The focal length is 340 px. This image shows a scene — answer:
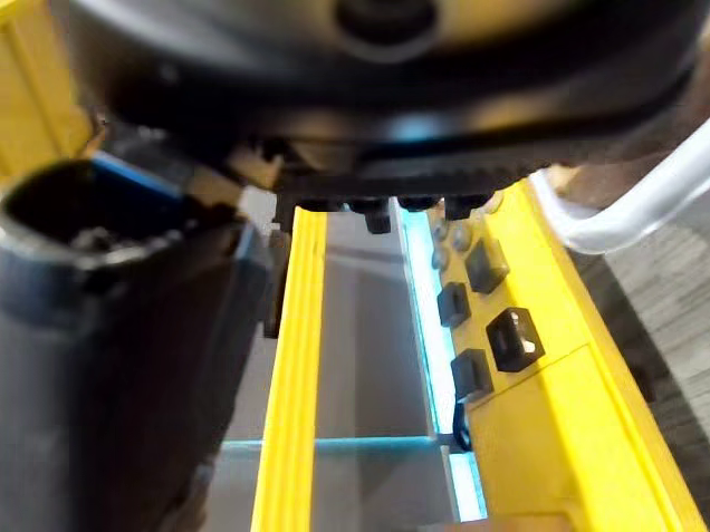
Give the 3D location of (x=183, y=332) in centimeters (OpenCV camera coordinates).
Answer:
(-2.8, 1.1, 5.6)

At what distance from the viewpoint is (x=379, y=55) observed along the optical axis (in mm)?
46

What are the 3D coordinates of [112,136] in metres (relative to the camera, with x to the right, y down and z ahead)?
(-0.040, -0.021, 0.056)

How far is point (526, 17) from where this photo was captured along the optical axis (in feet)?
0.139

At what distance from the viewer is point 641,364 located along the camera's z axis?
0.655m

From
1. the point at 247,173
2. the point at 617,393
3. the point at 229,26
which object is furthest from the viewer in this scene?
the point at 617,393

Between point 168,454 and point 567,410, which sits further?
point 567,410

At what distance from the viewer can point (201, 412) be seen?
6.4 cm

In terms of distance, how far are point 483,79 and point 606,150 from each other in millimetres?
30

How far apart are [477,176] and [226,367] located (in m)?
0.062

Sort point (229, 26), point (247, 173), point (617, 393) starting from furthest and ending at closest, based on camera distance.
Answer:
point (617, 393) > point (247, 173) > point (229, 26)

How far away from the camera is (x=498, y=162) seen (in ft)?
0.202

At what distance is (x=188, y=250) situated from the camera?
5.2cm

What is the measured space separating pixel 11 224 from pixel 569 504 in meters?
0.737

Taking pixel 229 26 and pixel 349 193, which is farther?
pixel 349 193

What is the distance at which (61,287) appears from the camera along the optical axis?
0.139 feet

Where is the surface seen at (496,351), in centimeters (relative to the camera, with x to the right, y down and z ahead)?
(30.5, 18.7, 71.8)

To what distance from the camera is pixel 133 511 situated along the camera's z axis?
57mm

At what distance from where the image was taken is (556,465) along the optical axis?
0.562m

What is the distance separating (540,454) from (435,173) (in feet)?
2.351

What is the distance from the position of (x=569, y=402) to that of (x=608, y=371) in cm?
8.5

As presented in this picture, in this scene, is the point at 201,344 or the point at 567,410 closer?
the point at 201,344

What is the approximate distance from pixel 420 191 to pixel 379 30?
35 millimetres
